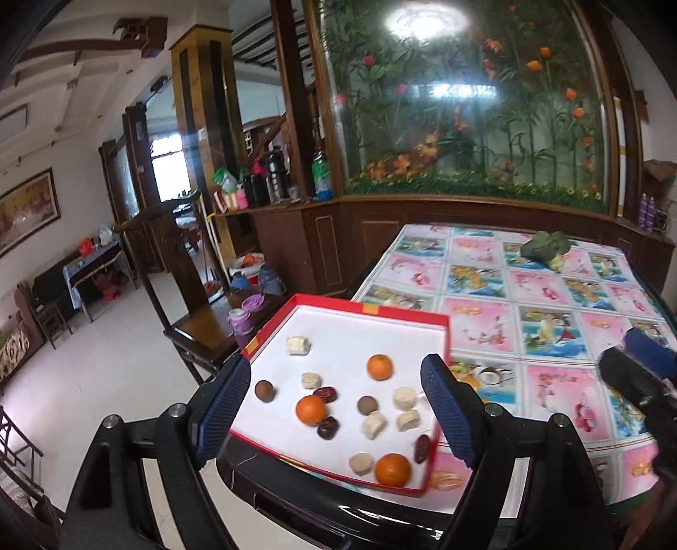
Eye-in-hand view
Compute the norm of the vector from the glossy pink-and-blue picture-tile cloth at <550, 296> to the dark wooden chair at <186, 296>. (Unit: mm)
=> The distance separating the glossy pink-and-blue picture-tile cloth at <550, 296> and the dark wooden chair at <186, 296> is roughly 1256 mm.
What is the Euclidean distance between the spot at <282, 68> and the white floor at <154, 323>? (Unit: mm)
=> Taking depth into account, the spot at <282, 68> and the white floor at <154, 323> are 2329 mm apart.
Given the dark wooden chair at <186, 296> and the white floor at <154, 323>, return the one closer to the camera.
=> Comparing the dark wooden chair at <186, 296> and the white floor at <154, 323>, the smaller distance from the camera belongs to the dark wooden chair.
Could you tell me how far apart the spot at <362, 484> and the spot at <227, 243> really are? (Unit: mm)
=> The spot at <362, 484> and the spot at <227, 243> sit about 2191 mm from each other.
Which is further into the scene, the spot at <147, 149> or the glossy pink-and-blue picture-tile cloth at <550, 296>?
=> Between the spot at <147, 149> and the glossy pink-and-blue picture-tile cloth at <550, 296>, the greater distance from the camera belongs to the spot at <147, 149>.
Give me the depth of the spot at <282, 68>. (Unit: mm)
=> The distance from the camera to the spot at <282, 68> is 1218 mm.
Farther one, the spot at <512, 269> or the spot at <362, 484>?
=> Of the spot at <512, 269> and the spot at <362, 484>, the camera is farther from the spot at <512, 269>.
